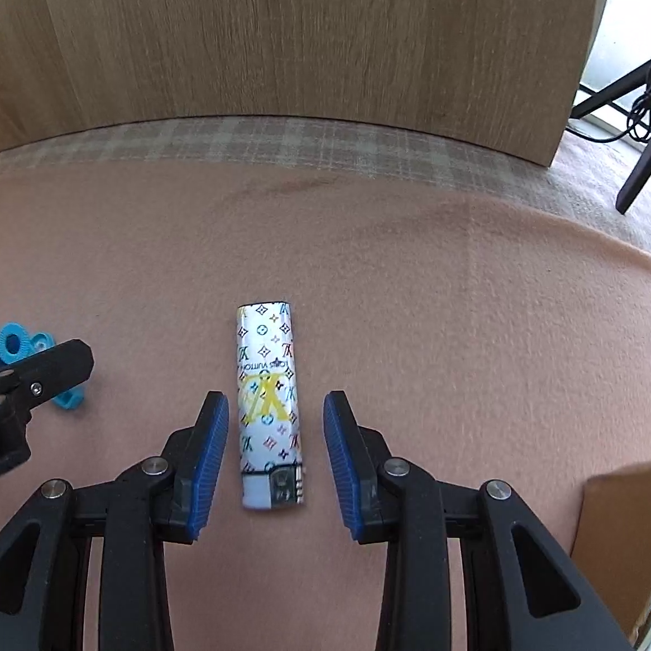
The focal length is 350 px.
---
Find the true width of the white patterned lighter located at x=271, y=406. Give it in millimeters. about 22 millimetres
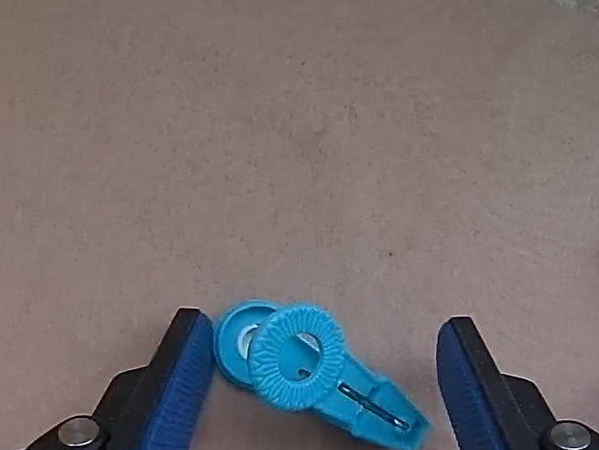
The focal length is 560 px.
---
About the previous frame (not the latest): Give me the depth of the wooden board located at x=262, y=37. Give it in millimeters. about 165 millimetres
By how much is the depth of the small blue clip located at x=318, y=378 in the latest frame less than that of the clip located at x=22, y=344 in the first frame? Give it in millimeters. 29 millimetres
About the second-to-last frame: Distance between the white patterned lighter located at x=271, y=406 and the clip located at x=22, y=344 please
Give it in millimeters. about 121 millimetres
